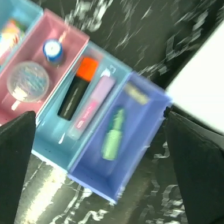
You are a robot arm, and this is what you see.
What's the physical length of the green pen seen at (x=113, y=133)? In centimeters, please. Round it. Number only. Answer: 9
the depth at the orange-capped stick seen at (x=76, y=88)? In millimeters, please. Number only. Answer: 365
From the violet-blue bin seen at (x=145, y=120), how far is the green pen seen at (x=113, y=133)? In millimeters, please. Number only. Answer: 55
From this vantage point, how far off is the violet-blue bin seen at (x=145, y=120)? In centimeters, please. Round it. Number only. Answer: 37
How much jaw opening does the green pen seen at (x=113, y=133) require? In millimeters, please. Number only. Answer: 24
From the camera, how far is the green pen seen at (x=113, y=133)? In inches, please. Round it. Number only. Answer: 14
